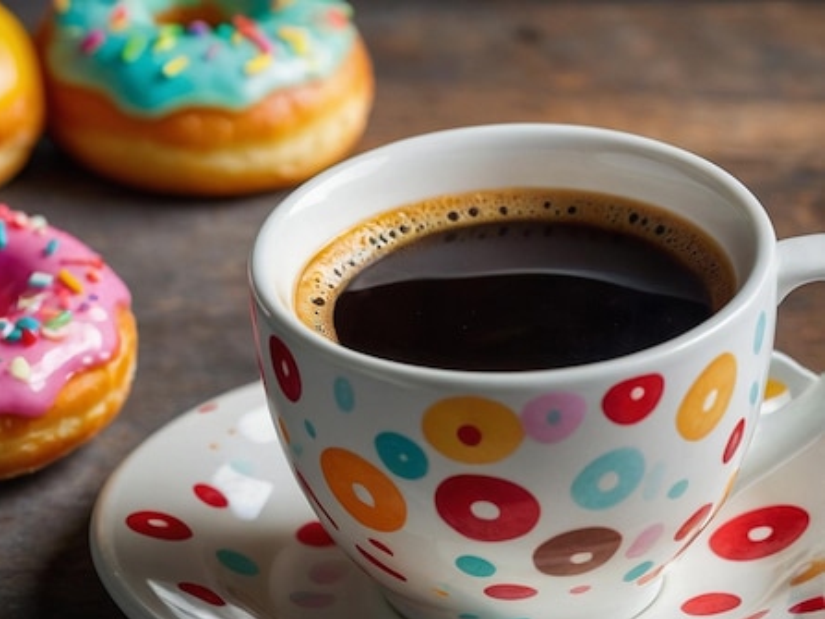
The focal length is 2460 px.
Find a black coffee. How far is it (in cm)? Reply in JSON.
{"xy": [515, 281], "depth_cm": 44.4}
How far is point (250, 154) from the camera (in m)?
0.668
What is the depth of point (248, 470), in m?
0.481
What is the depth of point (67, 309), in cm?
54.8
